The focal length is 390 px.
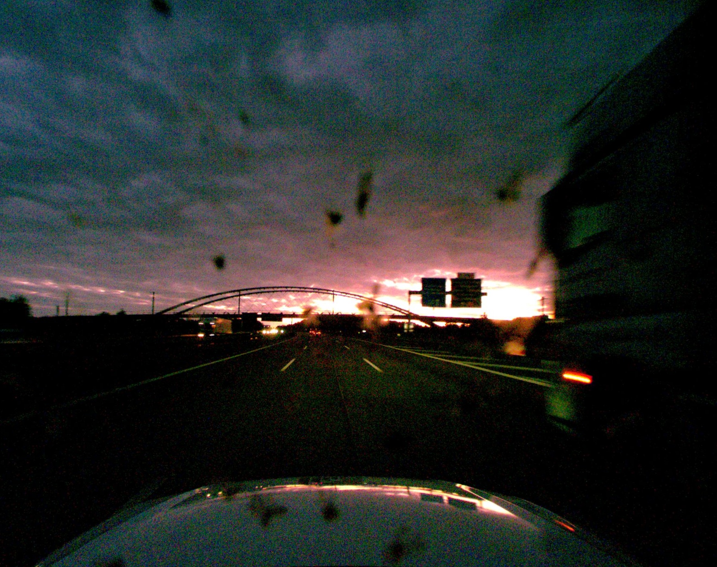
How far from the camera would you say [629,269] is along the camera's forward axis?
12.4 feet

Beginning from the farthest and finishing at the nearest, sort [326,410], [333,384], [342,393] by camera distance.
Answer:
[333,384]
[342,393]
[326,410]

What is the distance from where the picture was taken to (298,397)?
28.3 feet

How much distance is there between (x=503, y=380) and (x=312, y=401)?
6.13 meters

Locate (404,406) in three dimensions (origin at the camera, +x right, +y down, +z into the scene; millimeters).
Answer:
(920, 2400, 7683)

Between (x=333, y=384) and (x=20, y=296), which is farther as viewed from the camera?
(x=20, y=296)

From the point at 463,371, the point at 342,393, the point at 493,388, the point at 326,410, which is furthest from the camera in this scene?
the point at 463,371

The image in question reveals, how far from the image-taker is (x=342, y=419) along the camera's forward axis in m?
6.55

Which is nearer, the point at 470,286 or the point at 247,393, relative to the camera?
the point at 247,393

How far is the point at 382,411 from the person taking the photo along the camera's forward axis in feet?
23.5

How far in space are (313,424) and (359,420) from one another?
2.51ft

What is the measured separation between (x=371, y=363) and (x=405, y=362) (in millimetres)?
1769

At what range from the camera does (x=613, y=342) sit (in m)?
3.82

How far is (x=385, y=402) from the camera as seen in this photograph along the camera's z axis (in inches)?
313

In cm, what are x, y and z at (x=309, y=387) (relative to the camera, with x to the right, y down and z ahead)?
(-130, 275, 1033)

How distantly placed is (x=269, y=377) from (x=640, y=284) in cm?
1092

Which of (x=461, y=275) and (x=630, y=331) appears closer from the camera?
(x=630, y=331)

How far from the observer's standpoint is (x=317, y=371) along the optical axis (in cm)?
1432

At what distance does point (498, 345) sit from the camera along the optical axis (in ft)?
75.4

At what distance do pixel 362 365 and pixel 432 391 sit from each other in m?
7.38

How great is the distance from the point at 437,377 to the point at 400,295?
52.7 meters

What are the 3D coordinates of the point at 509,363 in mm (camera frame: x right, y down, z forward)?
(6308, 3349, 16791)

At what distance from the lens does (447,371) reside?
13758 mm
